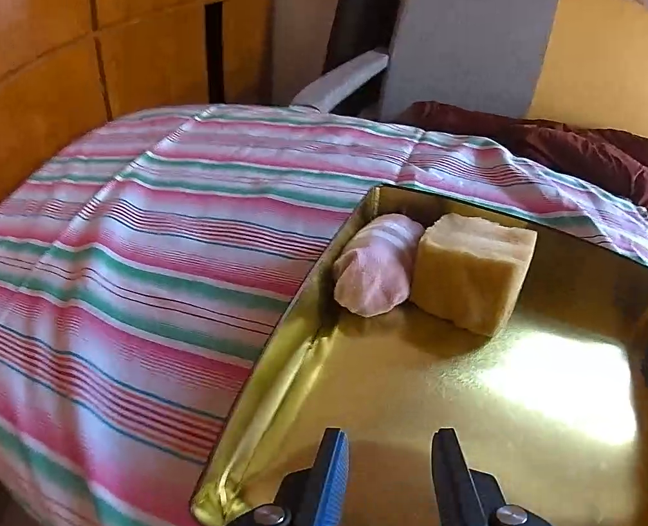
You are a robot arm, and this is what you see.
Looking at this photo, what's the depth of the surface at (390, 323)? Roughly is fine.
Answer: 27 cm
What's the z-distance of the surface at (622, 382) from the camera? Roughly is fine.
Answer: 22 cm
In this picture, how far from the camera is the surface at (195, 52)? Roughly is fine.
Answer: 95 cm
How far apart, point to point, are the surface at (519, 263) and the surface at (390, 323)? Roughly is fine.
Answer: 10 cm
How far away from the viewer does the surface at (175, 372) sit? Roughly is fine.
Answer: 25 cm
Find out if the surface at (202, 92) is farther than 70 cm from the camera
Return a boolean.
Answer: true
